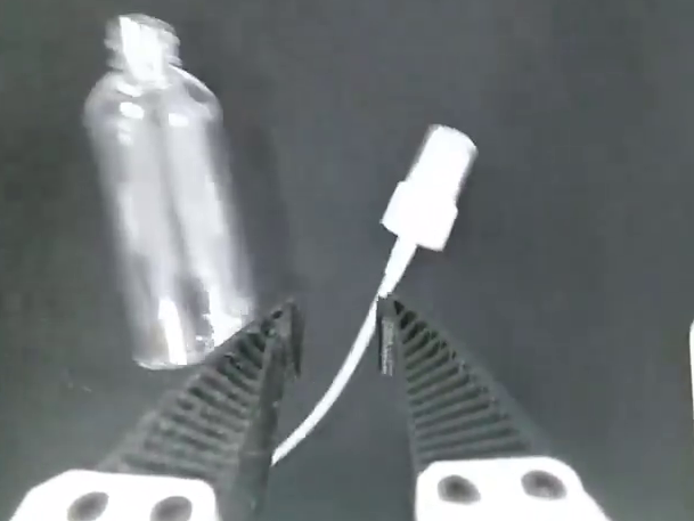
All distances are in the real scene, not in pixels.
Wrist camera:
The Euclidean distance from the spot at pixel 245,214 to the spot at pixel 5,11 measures 11 centimeters.
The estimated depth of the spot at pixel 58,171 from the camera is 18 centimeters.
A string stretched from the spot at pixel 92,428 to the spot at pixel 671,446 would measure 23 centimeters.
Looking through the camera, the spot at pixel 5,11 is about 17 centimeters away.
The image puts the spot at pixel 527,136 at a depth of 20 centimeters.
